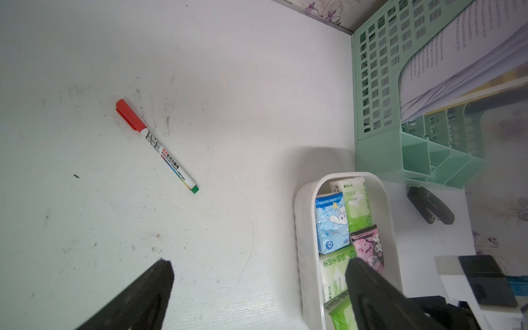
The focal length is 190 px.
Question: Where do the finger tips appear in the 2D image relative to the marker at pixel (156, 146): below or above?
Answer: The finger tips appear below the marker at pixel (156, 146) in the 2D image.

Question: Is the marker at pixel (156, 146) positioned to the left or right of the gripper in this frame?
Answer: Left, that's it.

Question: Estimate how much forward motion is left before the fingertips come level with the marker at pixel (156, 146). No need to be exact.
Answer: Looks like 6 in.

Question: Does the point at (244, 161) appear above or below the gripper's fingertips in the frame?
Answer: In the frame, the point at (244, 161) is above the gripper's fingertips.

